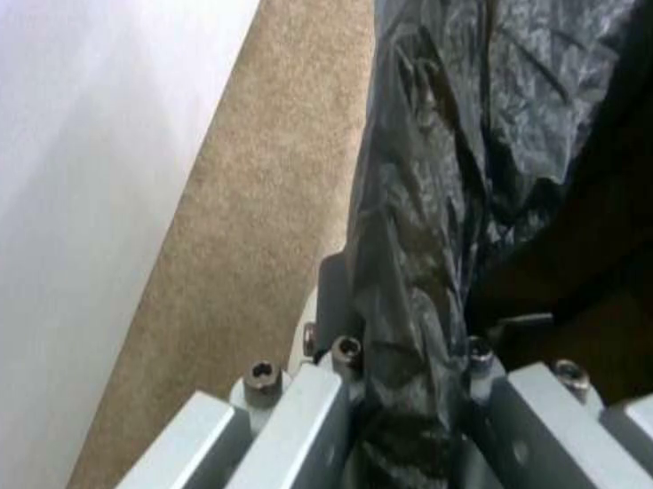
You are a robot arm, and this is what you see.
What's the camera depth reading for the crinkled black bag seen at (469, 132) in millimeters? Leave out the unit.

102

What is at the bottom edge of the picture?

The gripper's grey fingers are at the bottom edge.

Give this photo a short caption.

Gripper holding a black plastic bag

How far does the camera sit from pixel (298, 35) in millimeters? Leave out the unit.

562

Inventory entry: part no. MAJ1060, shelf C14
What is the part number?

MAJ1060

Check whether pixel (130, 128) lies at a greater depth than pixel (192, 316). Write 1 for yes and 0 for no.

0

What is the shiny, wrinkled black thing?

A black plastic bag

